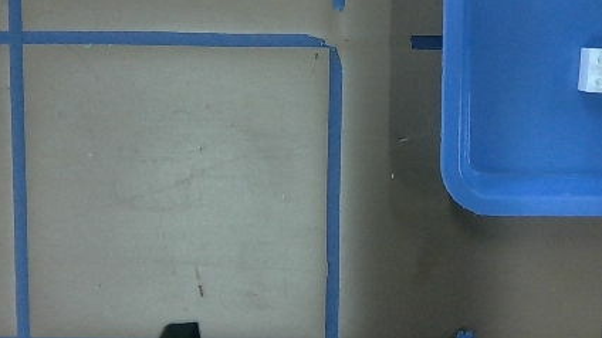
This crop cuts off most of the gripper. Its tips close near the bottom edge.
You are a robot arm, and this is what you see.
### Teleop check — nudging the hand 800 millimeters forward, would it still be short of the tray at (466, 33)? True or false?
False

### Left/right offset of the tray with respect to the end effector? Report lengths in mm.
69 millimeters to the right

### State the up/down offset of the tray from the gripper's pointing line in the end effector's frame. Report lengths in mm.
63 millimeters up

